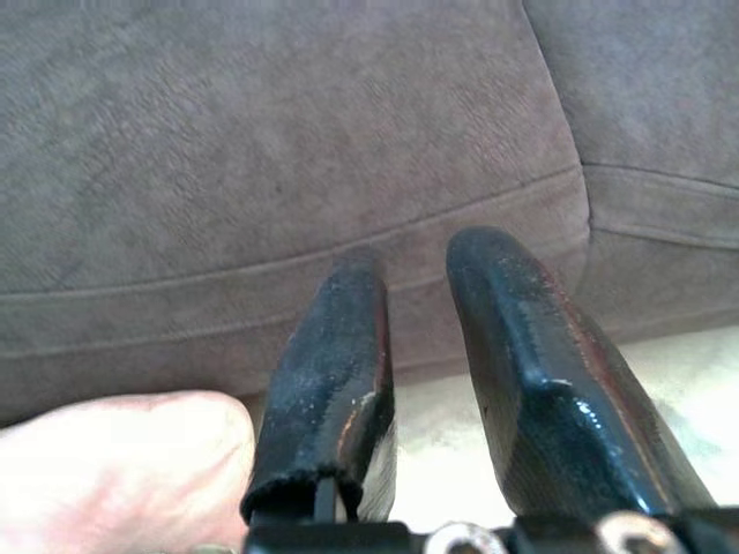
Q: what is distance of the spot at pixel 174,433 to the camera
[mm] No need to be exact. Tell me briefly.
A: Maybe 250 mm.
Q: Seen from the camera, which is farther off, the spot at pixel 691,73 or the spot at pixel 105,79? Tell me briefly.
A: It would be the spot at pixel 691,73.
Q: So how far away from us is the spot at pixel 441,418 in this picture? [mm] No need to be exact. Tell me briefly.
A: Depth: 604 mm.
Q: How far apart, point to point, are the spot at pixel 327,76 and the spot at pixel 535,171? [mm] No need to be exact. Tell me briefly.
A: They're about 131 mm apart.
